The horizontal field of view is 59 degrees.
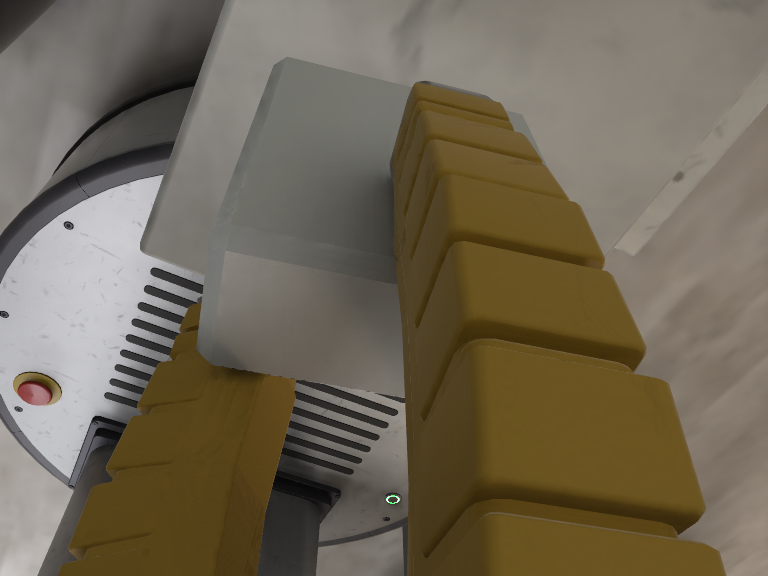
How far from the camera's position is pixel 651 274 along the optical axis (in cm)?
92.3

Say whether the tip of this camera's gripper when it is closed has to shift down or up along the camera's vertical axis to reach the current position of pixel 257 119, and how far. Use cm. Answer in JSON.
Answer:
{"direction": "up", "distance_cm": 3.6}

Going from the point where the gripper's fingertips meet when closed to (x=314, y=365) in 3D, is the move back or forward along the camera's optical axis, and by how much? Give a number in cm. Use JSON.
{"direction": "back", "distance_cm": 2.4}

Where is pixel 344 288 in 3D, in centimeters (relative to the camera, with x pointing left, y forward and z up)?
(0.6, 10.8, 0.0)

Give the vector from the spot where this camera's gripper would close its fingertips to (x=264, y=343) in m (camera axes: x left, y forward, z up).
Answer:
(0.023, -0.027, -0.009)

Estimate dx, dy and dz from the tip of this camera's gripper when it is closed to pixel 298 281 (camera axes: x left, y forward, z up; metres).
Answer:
(0.016, -0.034, 0.001)

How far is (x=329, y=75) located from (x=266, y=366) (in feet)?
0.277

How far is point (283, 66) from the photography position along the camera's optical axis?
16.6cm

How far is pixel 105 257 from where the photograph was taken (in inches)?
23.65

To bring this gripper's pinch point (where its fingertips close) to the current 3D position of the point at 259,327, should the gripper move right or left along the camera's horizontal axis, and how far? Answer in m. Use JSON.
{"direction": "left", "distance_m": 0.023}

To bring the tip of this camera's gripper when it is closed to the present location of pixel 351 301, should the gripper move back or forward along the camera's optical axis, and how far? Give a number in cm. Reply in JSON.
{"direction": "back", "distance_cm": 3.2}

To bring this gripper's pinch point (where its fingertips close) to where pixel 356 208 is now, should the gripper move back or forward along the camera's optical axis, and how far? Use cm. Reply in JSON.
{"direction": "back", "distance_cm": 2.3}

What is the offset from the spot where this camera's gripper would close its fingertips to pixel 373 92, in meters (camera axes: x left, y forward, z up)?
(0.005, 0.025, 0.048)

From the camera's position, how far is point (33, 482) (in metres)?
1.173

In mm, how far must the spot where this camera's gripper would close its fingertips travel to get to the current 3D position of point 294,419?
611

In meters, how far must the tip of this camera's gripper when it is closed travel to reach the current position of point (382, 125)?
0.038

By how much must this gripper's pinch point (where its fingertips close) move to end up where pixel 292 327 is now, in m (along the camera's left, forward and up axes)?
(0.018, -0.029, -0.007)

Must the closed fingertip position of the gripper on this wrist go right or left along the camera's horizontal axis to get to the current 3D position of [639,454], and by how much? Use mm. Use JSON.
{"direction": "right", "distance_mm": 16}

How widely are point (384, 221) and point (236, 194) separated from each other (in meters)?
0.025
